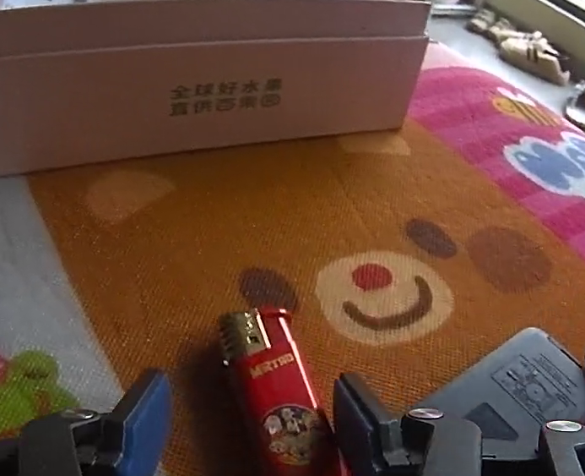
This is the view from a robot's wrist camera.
Please tell me the depth of the spot at 400,59 as seen from the camera.
(A) 466 mm
(B) 281 mm
(B) 281 mm
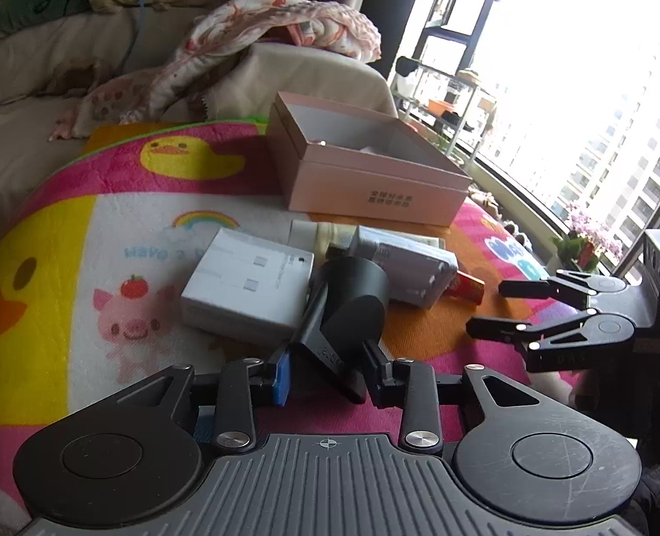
Please tell me the depth of the spot at 378,246 as seen from the camera.
(A) 209 mm
(B) 352 mm
(C) 595 mm
(A) 209 mm
